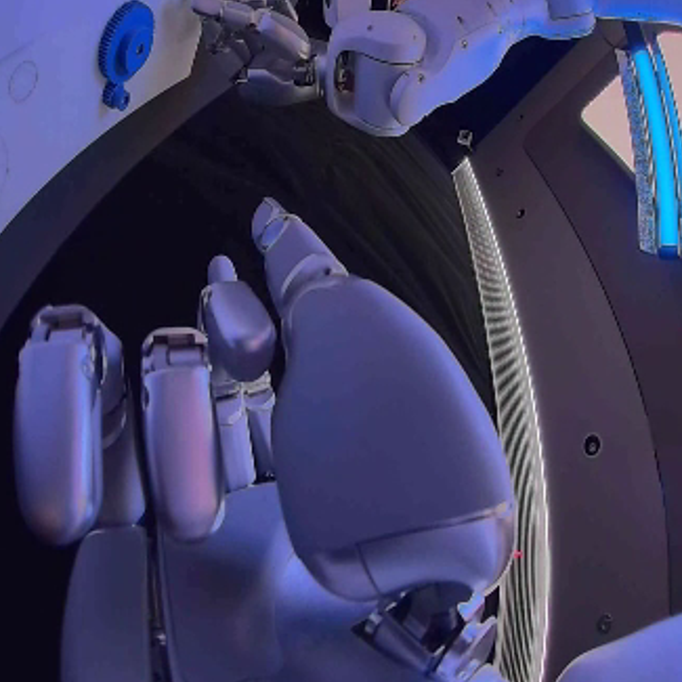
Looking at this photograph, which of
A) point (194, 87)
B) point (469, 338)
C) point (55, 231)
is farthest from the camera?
point (469, 338)

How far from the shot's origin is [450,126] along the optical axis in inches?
101.03

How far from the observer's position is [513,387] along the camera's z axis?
1.40m

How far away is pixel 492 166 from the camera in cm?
232.7

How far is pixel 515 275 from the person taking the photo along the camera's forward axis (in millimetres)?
1737

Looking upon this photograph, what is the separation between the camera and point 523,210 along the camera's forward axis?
1.86 m

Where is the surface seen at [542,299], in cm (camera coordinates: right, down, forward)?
(124.2, -18.1, 150.7)

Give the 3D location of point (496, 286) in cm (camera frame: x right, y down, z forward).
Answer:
(107.1, -28.0, 178.7)

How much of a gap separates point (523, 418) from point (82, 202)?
5.515ft

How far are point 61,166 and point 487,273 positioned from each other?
2.19 metres

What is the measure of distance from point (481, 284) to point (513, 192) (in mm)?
805

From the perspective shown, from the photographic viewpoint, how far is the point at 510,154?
216.3 centimetres

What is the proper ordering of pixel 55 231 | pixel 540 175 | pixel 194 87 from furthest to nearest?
pixel 540 175, pixel 194 87, pixel 55 231

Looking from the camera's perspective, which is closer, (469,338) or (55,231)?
(55,231)

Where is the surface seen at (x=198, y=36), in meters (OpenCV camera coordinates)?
(-0.167, -0.302, 0.236)

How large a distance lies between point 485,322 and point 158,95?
1.88 metres

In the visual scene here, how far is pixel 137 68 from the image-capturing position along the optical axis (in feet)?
0.50

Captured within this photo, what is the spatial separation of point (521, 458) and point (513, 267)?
42.61 inches

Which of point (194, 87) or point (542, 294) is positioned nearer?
point (194, 87)

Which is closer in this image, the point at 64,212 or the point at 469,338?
the point at 64,212

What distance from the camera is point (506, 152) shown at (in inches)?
87.06

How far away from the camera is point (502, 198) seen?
2.09m

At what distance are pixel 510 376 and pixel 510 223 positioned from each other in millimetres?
1061
